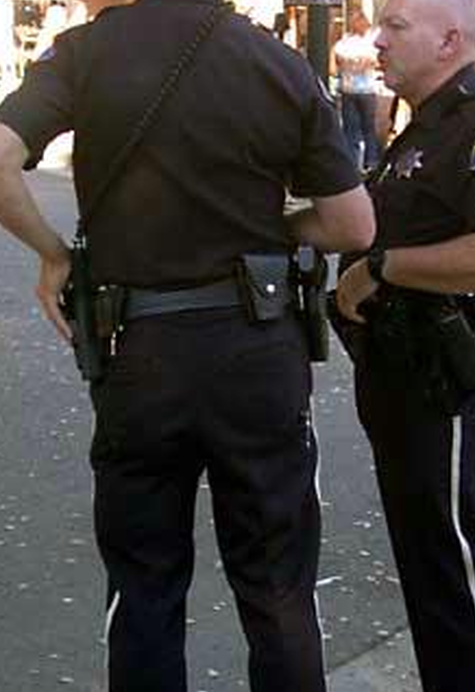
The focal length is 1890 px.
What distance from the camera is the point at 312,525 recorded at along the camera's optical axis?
12.3 feet

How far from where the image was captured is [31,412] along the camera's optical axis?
837 cm

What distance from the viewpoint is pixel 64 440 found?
7.82 meters

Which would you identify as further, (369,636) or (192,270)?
(369,636)

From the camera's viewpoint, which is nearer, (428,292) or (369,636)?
(428,292)

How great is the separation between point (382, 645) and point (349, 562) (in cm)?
80

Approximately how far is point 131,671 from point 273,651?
28 centimetres

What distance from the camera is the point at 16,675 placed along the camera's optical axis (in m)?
5.06

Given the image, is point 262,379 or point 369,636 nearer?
point 262,379

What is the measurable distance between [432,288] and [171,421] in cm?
75

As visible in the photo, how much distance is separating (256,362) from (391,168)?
0.77 meters

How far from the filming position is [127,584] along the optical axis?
12.0 feet

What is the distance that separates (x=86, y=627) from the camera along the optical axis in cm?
545

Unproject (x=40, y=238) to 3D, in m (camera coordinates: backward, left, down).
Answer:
(-3.65, 0.38, -0.21)

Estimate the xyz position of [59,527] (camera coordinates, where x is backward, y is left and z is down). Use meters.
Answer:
(-6.49, 0.61, 0.62)

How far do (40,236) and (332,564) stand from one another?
2753 millimetres

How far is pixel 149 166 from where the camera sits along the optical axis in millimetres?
3562

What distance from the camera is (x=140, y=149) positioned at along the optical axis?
3554 millimetres

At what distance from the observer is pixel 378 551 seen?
631cm

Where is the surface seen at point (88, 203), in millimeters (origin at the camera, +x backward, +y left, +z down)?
(-3653, 288, -276)

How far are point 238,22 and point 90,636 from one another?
7.65 ft
